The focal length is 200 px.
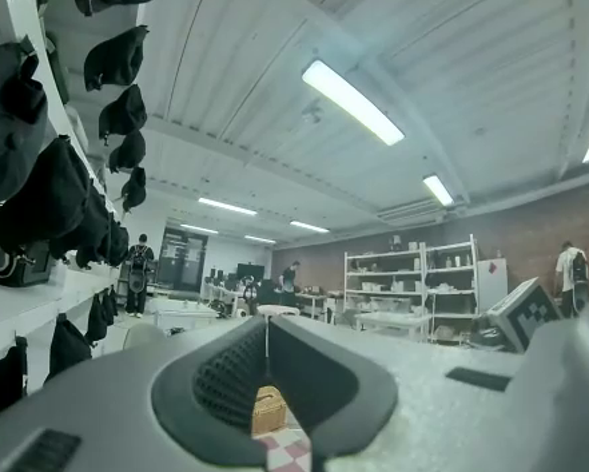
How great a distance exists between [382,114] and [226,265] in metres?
4.197

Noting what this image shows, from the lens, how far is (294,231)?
4947 millimetres

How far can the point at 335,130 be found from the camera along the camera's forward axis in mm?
2156

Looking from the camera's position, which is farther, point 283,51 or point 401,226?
point 401,226

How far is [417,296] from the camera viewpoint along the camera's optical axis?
3.723 meters

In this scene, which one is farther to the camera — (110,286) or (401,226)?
(401,226)

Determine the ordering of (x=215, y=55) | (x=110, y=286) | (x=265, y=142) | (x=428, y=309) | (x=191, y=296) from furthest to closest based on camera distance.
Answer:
(x=191, y=296), (x=428, y=309), (x=265, y=142), (x=215, y=55), (x=110, y=286)

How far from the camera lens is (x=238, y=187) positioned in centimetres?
362.3

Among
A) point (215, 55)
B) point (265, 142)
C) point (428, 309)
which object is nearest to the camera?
point (215, 55)

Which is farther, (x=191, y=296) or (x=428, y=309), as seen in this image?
(x=191, y=296)

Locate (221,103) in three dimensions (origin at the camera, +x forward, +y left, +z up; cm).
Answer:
(173.5, 72.9, 137.6)

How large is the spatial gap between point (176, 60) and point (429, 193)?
4.357 meters

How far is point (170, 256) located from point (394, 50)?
4.814m

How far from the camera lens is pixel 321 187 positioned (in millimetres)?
3401

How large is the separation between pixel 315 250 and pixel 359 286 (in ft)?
4.699

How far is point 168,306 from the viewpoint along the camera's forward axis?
1.788 metres

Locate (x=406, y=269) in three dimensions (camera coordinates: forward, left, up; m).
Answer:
(4.023, -2.327, -0.708)

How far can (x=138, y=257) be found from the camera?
3279 millimetres

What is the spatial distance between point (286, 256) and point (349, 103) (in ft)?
14.526

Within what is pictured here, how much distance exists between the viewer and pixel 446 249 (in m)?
3.481

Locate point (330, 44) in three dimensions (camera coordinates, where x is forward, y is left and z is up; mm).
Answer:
(1171, -336, 1442)

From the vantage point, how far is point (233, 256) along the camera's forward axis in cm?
459.1

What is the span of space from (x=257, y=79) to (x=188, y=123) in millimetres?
1057
